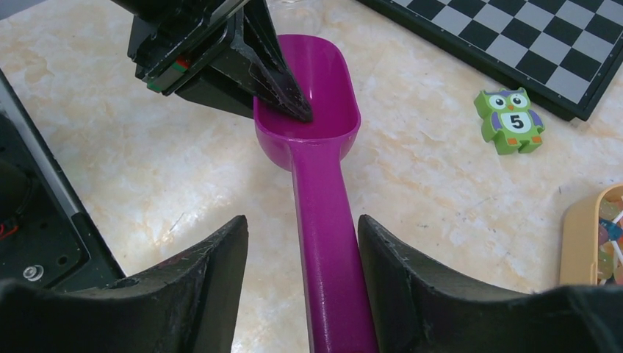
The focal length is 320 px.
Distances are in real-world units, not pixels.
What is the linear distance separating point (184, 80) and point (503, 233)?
0.291m

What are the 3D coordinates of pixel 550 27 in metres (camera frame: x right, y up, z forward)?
(0.279, 0.177, 0.367)

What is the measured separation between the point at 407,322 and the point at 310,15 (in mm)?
403

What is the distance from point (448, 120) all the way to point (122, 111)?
0.351 meters

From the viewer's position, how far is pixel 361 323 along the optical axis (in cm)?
10.7

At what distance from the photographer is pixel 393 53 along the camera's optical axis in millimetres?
376

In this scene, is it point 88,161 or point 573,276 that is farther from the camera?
point 88,161

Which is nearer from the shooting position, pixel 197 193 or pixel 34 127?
pixel 197 193

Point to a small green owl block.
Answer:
(512, 121)

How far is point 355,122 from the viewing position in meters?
0.174

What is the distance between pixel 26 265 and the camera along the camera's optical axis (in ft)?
0.868

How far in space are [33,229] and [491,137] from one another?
0.438 m

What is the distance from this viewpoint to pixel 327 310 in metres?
0.108

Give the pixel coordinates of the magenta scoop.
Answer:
(316, 81)

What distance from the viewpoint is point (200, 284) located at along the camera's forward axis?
0.268ft

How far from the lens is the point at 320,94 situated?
0.222 m

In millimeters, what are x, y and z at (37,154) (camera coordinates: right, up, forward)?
(-277, 24, 316)

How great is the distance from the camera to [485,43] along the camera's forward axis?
0.356 meters

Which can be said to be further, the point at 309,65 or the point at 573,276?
the point at 573,276
